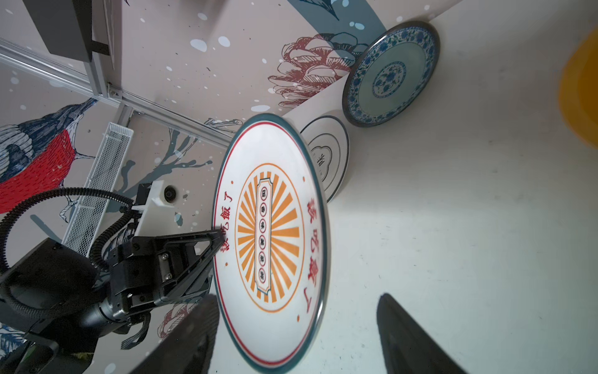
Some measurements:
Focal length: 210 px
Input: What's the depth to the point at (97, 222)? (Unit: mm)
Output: 547 millimeters
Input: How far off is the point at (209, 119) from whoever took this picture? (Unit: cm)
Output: 70.8 centimeters
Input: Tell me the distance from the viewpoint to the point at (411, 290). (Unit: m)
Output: 0.227 meters
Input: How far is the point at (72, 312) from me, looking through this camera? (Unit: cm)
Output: 21.9 centimeters
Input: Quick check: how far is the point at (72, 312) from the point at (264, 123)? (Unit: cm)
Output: 27.6 centimeters
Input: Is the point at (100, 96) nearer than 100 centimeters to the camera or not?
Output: Yes
